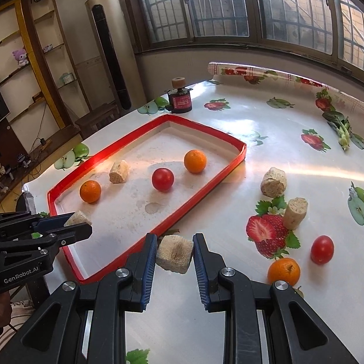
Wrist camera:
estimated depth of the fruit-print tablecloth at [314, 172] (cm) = 24.5
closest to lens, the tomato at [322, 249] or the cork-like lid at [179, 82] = tomato
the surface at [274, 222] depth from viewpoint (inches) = 7.9
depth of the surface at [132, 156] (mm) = 333
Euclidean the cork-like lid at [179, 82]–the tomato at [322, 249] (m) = 0.429
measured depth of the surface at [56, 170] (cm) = 33.6
